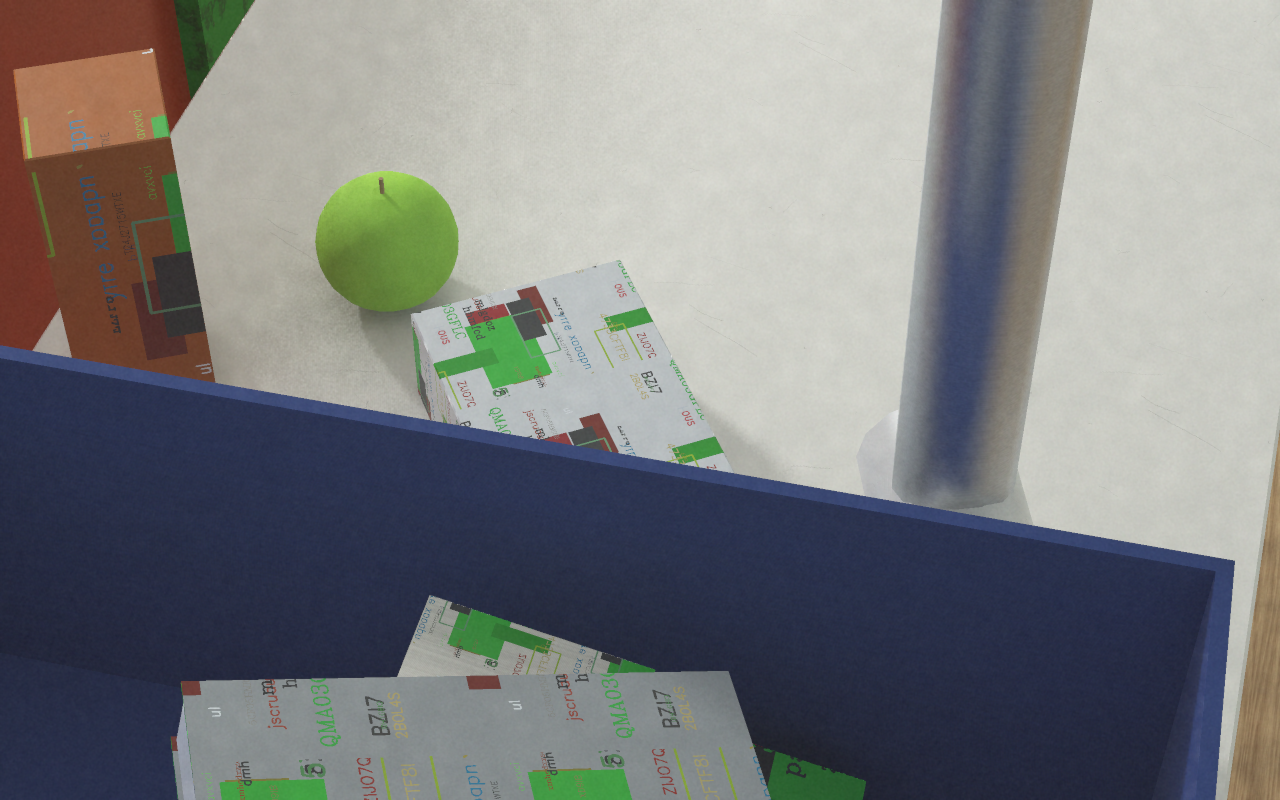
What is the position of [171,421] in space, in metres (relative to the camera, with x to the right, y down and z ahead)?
(-0.197, 0.009, 1.018)

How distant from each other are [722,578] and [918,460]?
0.387 ft

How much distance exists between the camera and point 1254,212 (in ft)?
4.593

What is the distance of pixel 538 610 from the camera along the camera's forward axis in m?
1.054

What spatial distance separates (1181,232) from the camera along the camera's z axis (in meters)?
1.388

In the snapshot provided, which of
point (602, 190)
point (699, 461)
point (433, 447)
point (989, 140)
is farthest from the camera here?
point (602, 190)

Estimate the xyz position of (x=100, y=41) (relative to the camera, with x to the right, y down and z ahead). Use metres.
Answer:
(-0.470, -0.312, 2.112)

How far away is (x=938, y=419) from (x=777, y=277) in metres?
0.332

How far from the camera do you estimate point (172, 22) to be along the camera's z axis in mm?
2254

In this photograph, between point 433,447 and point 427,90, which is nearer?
point 433,447

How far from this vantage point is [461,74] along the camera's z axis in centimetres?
148.3

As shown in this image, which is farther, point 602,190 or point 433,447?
point 602,190

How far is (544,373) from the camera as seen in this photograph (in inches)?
48.34

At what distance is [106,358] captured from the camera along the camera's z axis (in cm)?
124.3

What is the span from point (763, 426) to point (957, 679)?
0.955 feet

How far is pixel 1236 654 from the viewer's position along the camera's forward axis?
1184mm

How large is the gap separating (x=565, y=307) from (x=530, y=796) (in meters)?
0.419
